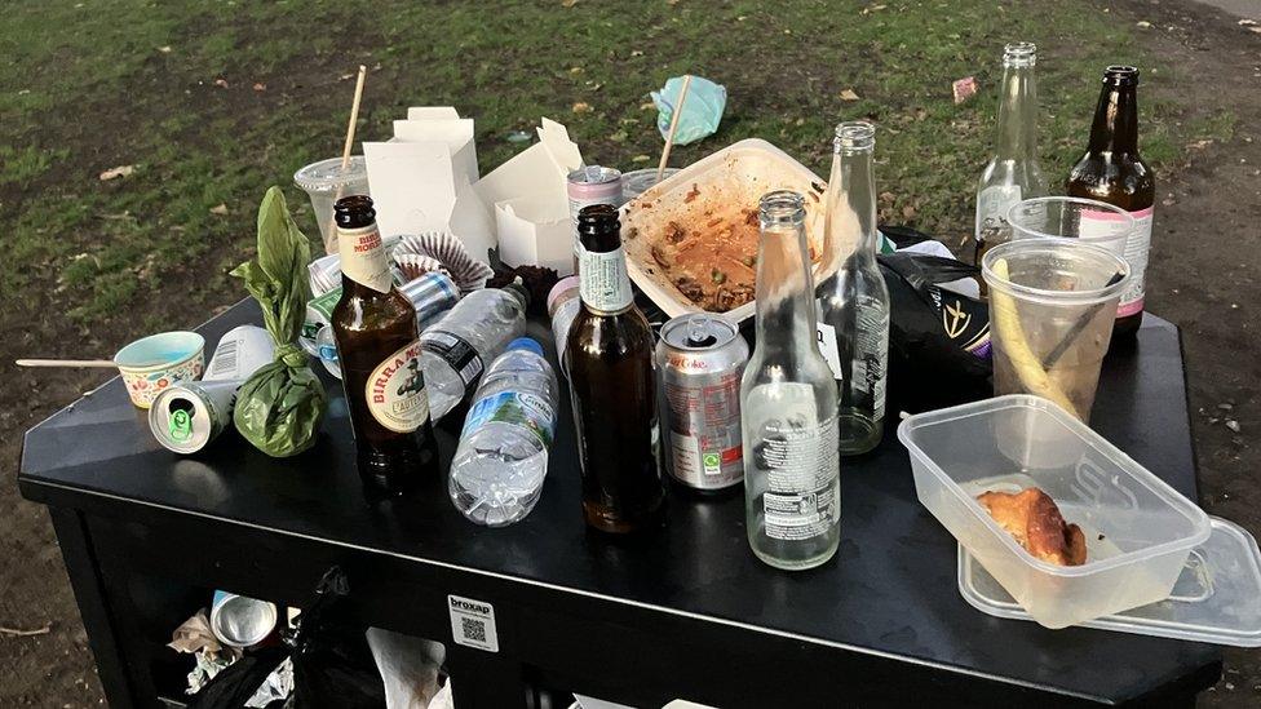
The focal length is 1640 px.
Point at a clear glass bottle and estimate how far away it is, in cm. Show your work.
Position in the image: (790, 406)
Edge pixels: (779, 191), (795, 568)
Size in the image = sqrt((795 - 779)^2 + (568 - 191)^2) = 377 px
Actual size: about 23.2 cm
Depth = focal length * actual size / size in the image = 1640 * 23.2 / 377 = 100.9 cm
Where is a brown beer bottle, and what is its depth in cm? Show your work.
Position in the image: (614, 385)
Edge pixels: (596, 204), (627, 530)
Size in the image = sqrt((627 - 596)^2 + (530 - 204)^2) = 327 px
Actual size: about 20.9 cm
Depth = focal length * actual size / size in the image = 1640 * 20.9 / 327 = 104.8 cm
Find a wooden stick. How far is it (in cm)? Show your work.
Position in the image: (346, 155)
Edge pixels: (328, 252), (362, 65)
Size in the image = sqrt((362 - 328)^2 + (252 - 65)^2) = 190 px
Actual size: about 17.1 cm
Depth = focal length * actual size / size in the image = 1640 * 17.1 / 190 = 147.6 cm
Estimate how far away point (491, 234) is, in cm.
148.2
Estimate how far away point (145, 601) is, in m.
1.286
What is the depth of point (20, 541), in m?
1.941
